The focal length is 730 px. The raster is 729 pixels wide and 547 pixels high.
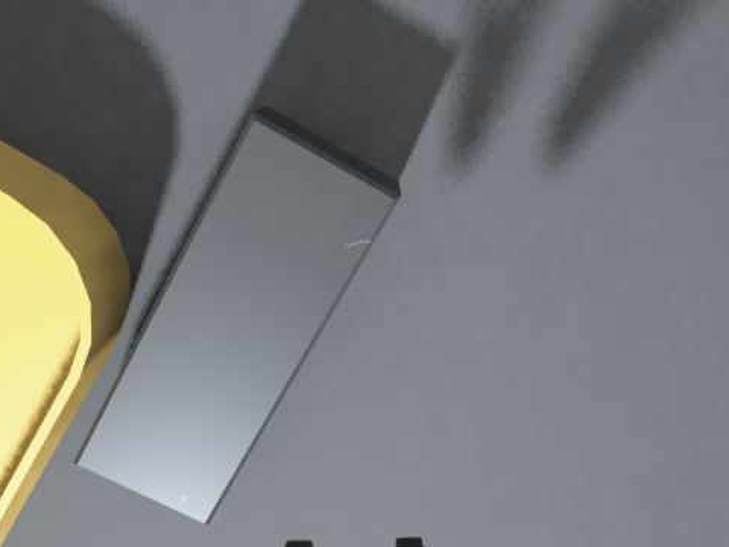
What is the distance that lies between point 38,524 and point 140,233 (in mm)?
89

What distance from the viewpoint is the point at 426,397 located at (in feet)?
0.620

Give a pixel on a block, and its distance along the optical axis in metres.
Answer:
(237,315), 0.161 metres

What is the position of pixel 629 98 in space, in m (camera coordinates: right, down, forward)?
(0.061, -0.041, 0.166)

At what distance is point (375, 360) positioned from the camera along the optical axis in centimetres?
18.6

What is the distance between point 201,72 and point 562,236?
93 millimetres

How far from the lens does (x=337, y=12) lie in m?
0.162

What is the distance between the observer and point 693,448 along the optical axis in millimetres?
192

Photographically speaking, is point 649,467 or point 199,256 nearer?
point 199,256

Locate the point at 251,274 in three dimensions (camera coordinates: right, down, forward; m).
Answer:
(-0.024, 0.000, 0.159)

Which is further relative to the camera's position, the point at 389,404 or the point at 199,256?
the point at 389,404

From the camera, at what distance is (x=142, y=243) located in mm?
179

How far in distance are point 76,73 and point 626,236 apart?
0.440ft

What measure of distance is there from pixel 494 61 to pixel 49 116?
103 mm

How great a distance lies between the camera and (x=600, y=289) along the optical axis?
0.179 metres

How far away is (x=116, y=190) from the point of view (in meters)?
0.175

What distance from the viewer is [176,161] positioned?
0.567 feet
